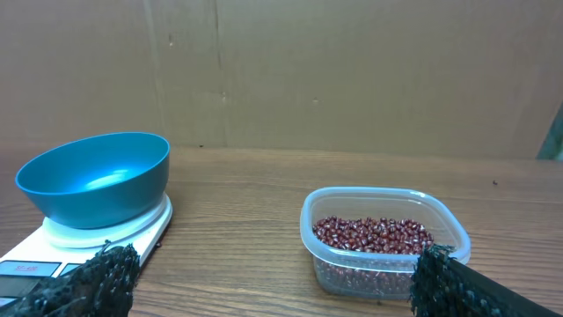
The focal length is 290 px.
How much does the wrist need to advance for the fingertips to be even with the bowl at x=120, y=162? Approximately 315 millimetres.
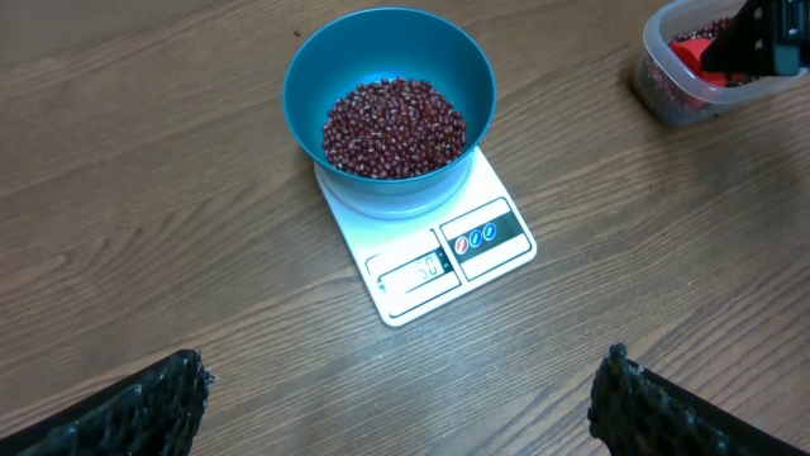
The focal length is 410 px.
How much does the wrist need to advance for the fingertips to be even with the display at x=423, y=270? Approximately 234 millimetres.
